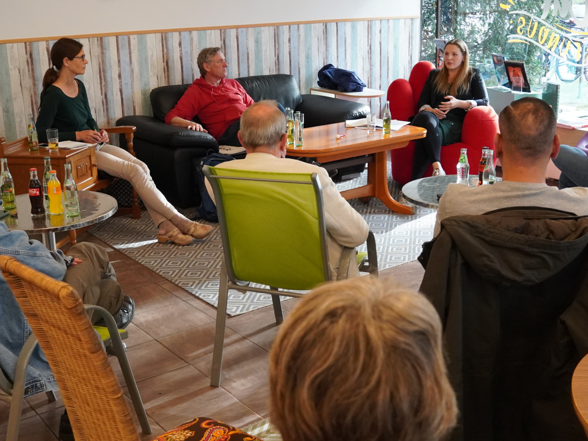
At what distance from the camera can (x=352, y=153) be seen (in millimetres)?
5245

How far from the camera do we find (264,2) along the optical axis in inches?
272

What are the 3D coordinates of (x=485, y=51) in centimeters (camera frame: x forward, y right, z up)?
(757, 194, 171)

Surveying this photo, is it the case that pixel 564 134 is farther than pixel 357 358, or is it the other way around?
pixel 564 134

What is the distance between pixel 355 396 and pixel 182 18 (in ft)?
19.4

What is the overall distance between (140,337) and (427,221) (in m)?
2.46

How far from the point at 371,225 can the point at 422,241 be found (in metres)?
0.43

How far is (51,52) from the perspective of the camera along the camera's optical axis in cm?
555

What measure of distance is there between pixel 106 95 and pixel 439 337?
5.57 m

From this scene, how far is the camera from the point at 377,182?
226 inches

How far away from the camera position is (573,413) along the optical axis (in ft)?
7.60

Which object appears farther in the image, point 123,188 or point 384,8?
point 384,8

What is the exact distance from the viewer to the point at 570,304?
226 cm

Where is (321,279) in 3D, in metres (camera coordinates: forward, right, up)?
(3.07, 0.11, -0.24)

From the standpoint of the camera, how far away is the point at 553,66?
6.96 metres

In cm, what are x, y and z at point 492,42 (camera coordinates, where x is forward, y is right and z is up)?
(747, 199, 179)

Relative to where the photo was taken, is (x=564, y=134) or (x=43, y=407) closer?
(x=43, y=407)

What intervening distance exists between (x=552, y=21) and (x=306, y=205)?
4.88 metres

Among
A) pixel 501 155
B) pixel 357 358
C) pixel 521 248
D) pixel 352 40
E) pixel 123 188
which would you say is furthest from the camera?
pixel 352 40

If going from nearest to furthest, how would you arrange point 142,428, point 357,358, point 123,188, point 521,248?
point 357,358 < point 521,248 < point 142,428 < point 123,188

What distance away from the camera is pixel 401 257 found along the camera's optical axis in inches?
189

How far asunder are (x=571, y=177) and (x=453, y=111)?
1.60m

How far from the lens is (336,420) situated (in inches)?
40.4
